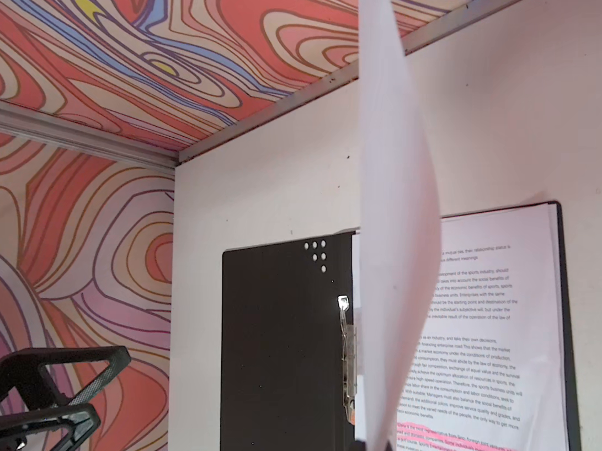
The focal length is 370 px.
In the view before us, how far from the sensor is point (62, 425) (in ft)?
0.782

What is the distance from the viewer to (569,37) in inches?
11.31

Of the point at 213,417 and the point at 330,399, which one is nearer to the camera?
the point at 330,399

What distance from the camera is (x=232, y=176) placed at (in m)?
0.641

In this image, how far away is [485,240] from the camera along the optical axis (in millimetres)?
317

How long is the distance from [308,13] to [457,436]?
439 mm

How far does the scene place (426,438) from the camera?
0.335 meters

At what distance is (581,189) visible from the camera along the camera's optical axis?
0.871 ft

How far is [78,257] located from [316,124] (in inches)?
19.04

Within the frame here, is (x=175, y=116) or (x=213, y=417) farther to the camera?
(x=175, y=116)

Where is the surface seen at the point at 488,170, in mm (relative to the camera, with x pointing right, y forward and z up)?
(175, 324, 48)

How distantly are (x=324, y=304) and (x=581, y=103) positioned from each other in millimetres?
327

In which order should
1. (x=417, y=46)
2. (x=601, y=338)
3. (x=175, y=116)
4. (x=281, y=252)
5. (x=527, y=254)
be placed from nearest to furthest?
(x=601, y=338) → (x=527, y=254) → (x=417, y=46) → (x=281, y=252) → (x=175, y=116)

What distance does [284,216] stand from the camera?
531mm

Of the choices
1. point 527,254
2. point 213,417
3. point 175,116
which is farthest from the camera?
point 175,116

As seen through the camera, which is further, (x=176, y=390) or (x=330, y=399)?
(x=176, y=390)

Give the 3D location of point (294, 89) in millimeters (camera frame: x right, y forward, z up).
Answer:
(-4, 565, 185)

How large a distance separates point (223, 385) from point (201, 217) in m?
0.270

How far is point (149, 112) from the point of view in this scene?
2.200ft

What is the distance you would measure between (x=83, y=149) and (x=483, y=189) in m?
0.694

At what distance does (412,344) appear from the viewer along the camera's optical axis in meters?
0.088

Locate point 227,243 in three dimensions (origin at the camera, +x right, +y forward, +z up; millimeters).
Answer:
(-112, 625, -29)

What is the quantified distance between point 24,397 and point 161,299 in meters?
0.464
